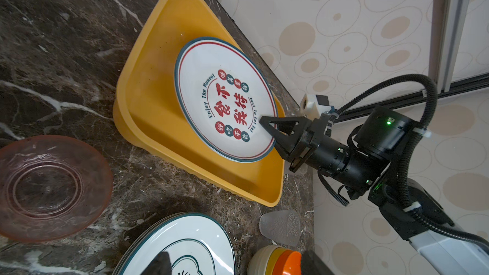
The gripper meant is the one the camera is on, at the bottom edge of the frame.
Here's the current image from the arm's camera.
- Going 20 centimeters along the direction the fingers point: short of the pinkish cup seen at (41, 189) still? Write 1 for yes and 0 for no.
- 0
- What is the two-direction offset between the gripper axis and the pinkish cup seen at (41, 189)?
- It's 19.5 centimeters to the left and 2.3 centimeters down in the gripper's frame.
